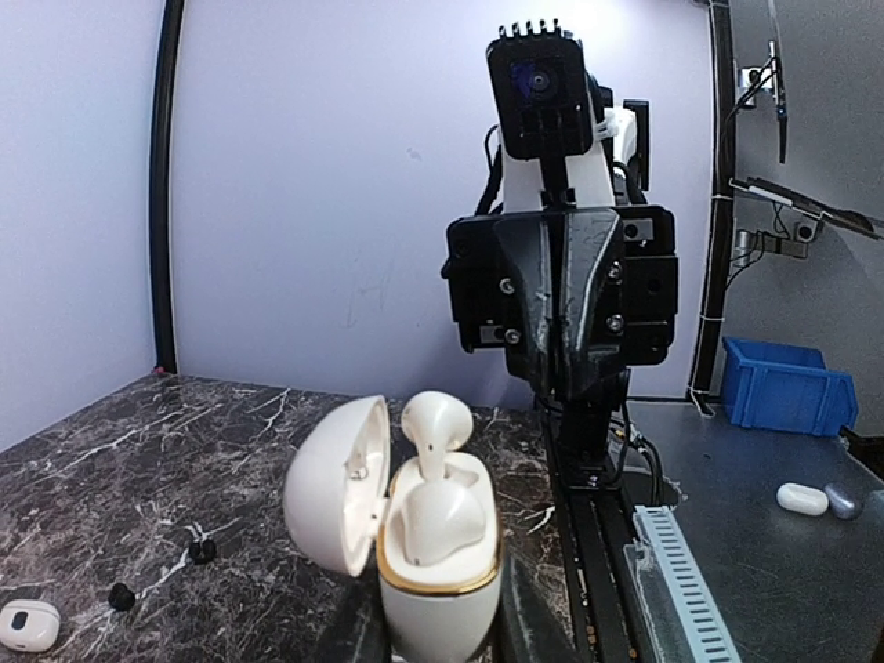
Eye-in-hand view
In the real world, how wide is the small white earbud at pixel 444,517 in cm? -> 1.3
What's the straight distance from the lid at pixel 339,473 over to the small white earbud at pixel 444,517 in cm? -> 1.9
Distance of the small white earbud at pixel 444,517 from the lens in cm? -> 7.4
